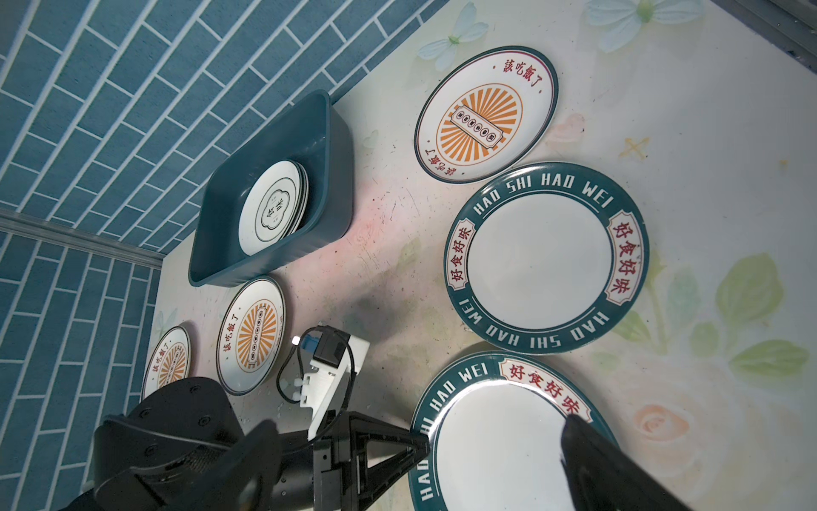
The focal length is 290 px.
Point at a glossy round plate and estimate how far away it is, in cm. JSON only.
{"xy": [546, 261], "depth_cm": 28.8}
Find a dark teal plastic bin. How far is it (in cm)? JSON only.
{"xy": [307, 135], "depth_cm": 53.1}
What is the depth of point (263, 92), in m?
0.547
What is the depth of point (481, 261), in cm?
32.0
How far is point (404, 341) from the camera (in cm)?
34.4
